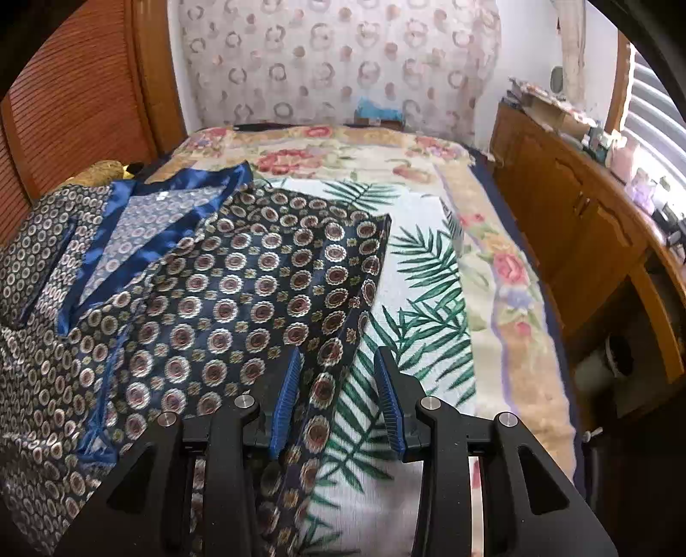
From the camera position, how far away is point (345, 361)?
13.4cm

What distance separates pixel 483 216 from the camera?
2.279ft

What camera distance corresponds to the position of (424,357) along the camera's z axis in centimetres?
14.3

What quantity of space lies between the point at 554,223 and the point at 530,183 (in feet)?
1.13

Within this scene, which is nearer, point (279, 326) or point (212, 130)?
point (279, 326)

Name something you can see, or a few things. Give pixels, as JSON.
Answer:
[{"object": "wooden cabinet", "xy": [591, 223]}]

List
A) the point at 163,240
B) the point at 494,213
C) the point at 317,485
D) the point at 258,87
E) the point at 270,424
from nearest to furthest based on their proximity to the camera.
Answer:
the point at 270,424, the point at 317,485, the point at 163,240, the point at 494,213, the point at 258,87

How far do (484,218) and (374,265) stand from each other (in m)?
0.69

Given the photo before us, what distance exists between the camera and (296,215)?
0.21 meters

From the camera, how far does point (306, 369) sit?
128 millimetres

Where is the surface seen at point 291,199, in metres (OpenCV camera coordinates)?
(-0.041, -0.078, 0.232)

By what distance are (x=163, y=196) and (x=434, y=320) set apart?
1.036 ft

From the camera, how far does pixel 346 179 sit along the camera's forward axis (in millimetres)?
811

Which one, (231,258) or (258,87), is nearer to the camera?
(231,258)

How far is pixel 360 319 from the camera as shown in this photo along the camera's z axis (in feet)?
0.50

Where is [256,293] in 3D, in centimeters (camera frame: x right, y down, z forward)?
(-5.1, 0.6, 16.3)

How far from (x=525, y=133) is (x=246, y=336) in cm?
177.4

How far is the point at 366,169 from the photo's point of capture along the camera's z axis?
34.02 inches
